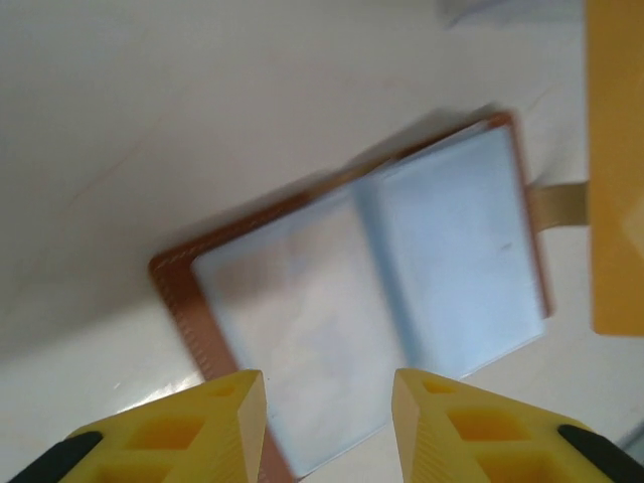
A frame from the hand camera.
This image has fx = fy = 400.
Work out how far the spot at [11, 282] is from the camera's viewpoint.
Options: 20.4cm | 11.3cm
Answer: 11.3cm
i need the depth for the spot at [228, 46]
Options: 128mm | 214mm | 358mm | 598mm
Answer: 128mm
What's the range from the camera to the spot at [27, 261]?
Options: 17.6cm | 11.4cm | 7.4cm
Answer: 11.4cm
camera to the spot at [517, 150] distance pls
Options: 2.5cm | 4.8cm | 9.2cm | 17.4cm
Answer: 17.4cm
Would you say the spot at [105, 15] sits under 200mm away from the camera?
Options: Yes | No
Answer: Yes
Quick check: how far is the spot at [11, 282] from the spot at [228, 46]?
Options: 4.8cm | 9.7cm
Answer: 9.7cm
